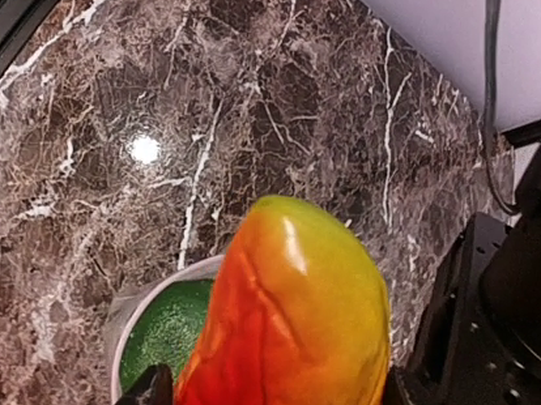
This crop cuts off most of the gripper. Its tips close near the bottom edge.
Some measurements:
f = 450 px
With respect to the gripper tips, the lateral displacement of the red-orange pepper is 0.1 inches right.
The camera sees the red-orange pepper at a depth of 3.0 inches.
